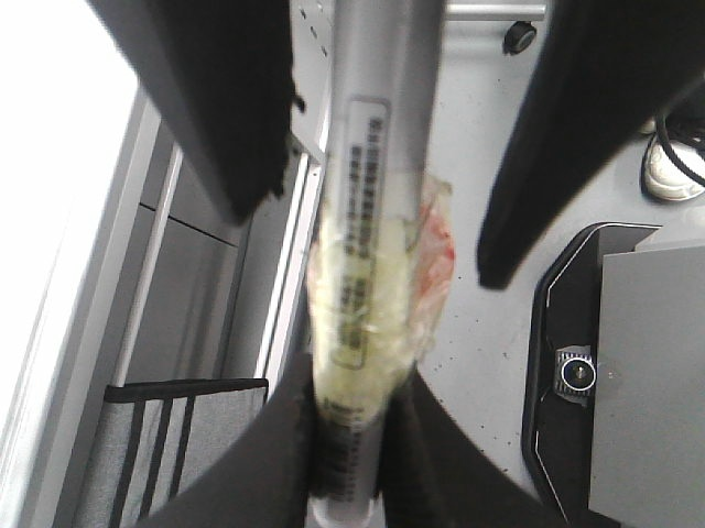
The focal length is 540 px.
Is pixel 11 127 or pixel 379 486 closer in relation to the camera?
pixel 379 486

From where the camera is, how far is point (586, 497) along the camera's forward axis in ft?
2.669

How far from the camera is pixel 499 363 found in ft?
3.291

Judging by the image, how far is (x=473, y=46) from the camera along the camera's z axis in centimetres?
117.8

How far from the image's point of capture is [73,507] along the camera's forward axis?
15.20 inches

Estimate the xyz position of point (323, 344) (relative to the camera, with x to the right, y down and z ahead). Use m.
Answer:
(-0.005, 0.017, 0.090)

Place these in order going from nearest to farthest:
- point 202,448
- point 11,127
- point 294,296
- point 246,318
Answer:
point 11,127, point 202,448, point 294,296, point 246,318

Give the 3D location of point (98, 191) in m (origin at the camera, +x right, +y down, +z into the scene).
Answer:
(-0.149, -0.029, 0.320)

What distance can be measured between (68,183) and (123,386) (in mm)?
178

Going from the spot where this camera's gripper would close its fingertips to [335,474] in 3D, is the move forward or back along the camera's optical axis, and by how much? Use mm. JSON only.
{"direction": "back", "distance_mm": 20}

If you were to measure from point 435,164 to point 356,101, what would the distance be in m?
1.097

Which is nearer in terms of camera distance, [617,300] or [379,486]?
[379,486]

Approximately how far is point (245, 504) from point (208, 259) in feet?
3.072

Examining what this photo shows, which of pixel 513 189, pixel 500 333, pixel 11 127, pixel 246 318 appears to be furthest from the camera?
pixel 246 318

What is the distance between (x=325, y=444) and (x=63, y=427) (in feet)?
0.998

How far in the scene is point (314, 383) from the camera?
0.319 ft

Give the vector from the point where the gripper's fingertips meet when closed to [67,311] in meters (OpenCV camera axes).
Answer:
(-0.161, 0.007, 0.193)

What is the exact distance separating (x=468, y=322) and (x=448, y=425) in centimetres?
98.3

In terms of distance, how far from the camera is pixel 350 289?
8.3 centimetres

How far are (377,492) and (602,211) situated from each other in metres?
1.025

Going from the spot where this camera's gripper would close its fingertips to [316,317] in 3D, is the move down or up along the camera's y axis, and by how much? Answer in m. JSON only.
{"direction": "up", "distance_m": 0.021}

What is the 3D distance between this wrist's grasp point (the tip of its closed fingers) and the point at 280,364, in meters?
0.596

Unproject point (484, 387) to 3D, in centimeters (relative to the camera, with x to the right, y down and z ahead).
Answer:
(24.1, 26.8, 100.2)

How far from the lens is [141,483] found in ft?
1.452

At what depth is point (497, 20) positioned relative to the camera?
1.143 metres

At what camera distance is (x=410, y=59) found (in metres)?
0.070
